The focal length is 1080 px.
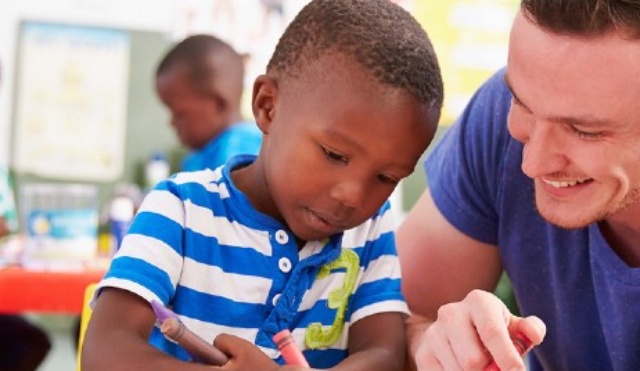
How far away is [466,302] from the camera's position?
1.00 metres

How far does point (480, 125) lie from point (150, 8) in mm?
3022

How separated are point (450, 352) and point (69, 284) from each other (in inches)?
49.6

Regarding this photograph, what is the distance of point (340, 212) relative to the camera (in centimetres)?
113

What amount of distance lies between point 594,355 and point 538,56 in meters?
0.44

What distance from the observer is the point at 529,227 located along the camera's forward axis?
139cm

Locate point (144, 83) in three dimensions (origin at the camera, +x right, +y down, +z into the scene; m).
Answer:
(-0.67, -0.39, 4.23)

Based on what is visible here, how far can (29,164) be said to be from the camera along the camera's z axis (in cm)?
417

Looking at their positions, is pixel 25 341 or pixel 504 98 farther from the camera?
pixel 25 341

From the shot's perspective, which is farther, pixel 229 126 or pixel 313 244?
pixel 229 126

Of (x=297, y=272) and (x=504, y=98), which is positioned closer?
(x=297, y=272)

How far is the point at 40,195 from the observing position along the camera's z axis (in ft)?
7.91

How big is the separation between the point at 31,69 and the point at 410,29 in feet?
10.5

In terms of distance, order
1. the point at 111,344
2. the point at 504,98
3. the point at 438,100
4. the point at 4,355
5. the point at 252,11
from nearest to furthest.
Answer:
the point at 111,344 → the point at 438,100 → the point at 504,98 → the point at 4,355 → the point at 252,11

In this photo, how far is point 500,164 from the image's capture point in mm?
1413

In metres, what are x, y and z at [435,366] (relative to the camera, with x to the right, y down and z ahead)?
(0.11, 0.17, 1.02)

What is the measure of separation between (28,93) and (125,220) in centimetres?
167

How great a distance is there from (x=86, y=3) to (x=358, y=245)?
3.24 metres

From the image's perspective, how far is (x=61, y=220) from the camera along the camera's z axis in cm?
238

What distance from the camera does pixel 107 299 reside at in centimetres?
105

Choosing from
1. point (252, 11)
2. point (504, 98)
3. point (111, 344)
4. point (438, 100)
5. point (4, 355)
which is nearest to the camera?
point (111, 344)

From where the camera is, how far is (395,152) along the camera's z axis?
3.71 feet

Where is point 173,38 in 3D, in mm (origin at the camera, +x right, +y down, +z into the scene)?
(-565, -571, 4304)
